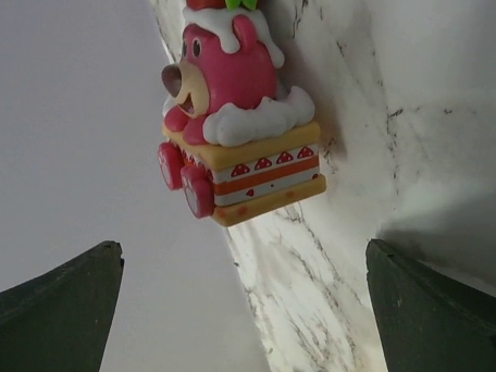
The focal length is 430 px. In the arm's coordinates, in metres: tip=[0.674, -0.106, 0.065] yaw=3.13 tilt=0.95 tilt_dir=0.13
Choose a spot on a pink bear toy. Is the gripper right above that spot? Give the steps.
Pink bear toy: at (210, 78)
Going straight down, the gripper lands at: (328, 195)
Error right in the picture ≈ -0.031 m
Error up in the picture ≈ 0.050 m
Picture right, in the arm's axes = (cos(yaw), sin(yaw)) = (cos(3.13), sin(3.13)) = (-1.000, 0.012)
Picture up, in the arm's axes = (-sin(yaw), cos(yaw)) = (-0.012, -1.000)
Move = error right * picture right + error up * picture up = -0.031 * (-1.000, 0.012) + 0.050 * (-0.012, -1.000) = (0.030, -0.050) m
Target = tip + move = (0.674, -0.106) + (0.030, -0.050) = (0.704, -0.156) m
Length of the move = sqrt(0.030^2 + (-0.050)^2) = 0.058 m
Lined up (within 0.02 m)? 0.058 >= 0.02, so no
